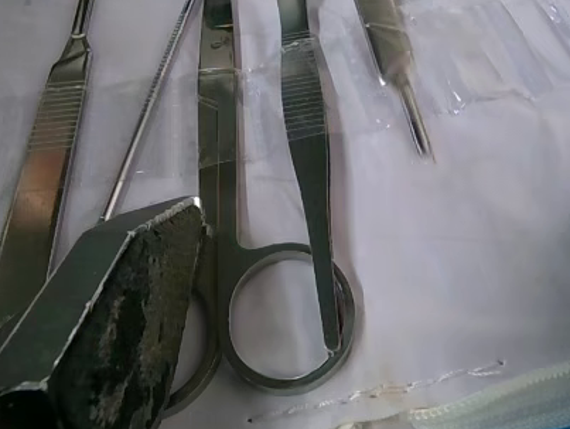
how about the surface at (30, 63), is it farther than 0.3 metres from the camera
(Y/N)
N
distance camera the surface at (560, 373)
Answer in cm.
That's 8.3 centimetres.
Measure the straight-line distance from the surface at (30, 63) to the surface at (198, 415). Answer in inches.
Roughly 4.0 inches.
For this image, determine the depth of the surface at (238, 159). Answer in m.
The surface at (238, 159) sits about 0.119 metres away.
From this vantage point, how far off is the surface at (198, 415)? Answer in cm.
Around 9.0 centimetres.
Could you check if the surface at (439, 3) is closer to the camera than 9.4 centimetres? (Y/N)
N
